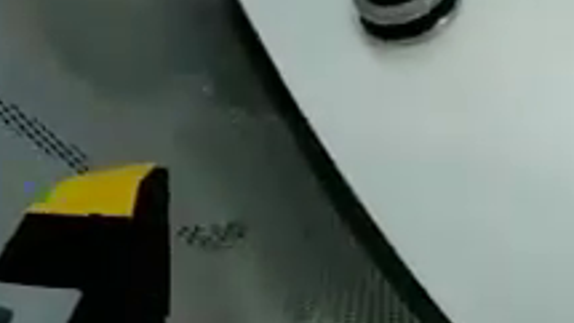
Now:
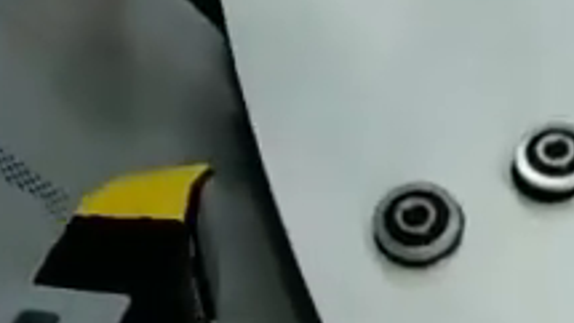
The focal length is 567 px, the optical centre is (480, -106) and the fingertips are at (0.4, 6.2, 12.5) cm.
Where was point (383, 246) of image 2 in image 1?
[366, 19]
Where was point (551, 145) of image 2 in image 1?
out of view
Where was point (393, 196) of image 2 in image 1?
out of view
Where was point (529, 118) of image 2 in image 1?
out of view
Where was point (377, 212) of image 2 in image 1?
out of view
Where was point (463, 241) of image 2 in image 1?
out of view
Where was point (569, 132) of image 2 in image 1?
out of view
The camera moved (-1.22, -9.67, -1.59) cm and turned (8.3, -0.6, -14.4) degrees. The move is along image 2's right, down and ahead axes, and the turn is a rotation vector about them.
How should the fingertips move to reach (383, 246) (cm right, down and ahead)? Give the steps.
Match in image 1: (366, 19)
Lens distortion: too large to triangulate
Depth by eye ≈ 23.0 cm
Right of the camera ≈ -4.6 cm
Down from the camera ≈ 16.8 cm
Offset = (right, down, depth) - fingertips = (-4.6, 16.8, 23.0) - (0.4, 6.2, 12.5) = (-5.0, 10.6, 10.5) cm
Between the fingers? no
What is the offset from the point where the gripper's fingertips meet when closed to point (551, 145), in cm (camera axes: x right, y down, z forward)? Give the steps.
Match in image 1: out of view, so can't triangulate
Depth by eye ≈ 26.5 cm
Right of the camera ≈ 3.6 cm
Down from the camera ≈ 12.7 cm
Offset = (right, down, depth) - fingertips = (3.6, 12.7, 26.5) - (0.4, 6.2, 12.5) = (3.2, 6.5, 14.0) cm
Between the fingers? no
